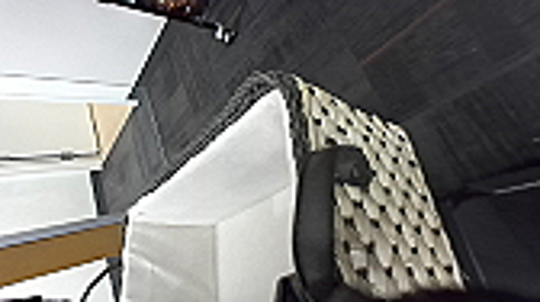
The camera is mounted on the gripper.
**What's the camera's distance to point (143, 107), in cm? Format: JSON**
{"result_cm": 225.3}

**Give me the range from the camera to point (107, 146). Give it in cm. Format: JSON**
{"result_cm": 306.7}

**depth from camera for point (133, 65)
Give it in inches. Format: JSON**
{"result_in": 75.8}

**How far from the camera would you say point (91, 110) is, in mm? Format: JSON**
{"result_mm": 3281}

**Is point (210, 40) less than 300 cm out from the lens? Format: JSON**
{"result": true}

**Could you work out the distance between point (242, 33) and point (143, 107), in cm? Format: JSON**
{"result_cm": 128.2}

